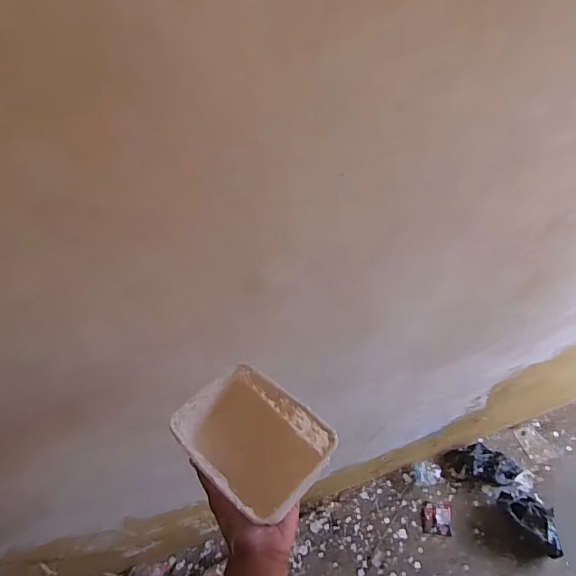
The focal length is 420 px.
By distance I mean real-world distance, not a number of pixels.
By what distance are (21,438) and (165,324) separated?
31.2 cm

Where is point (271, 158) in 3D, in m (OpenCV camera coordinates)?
(-0.017, -0.132, 0.427)

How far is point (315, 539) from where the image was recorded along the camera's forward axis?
130.9 centimetres

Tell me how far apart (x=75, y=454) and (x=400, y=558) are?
103.9 cm

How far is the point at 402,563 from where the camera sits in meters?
1.26

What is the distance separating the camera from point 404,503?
4.440ft

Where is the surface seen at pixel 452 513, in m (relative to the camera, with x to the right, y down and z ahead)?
(0.529, 0.723, 1.331)

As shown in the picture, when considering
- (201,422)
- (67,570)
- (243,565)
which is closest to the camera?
(243,565)

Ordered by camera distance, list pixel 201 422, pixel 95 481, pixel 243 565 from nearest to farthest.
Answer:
pixel 243 565 → pixel 201 422 → pixel 95 481

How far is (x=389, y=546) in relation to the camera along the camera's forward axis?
4.238 feet

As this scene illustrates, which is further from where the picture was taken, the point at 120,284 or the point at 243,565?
the point at 120,284

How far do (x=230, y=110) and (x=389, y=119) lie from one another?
0.546 ft

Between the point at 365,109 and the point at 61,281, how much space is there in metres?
0.39

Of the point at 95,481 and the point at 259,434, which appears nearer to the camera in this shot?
the point at 259,434

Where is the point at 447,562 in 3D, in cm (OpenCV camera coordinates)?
(48.7, 83.8, 126.6)

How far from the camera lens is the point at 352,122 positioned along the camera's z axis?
1.397 ft

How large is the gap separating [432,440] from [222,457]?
100.5cm

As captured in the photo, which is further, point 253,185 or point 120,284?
point 120,284

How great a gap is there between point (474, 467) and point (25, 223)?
4.642ft

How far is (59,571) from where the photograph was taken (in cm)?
119.4

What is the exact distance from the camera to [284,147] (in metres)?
0.42

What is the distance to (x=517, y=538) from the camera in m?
1.28

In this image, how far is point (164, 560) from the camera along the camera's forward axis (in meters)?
1.29
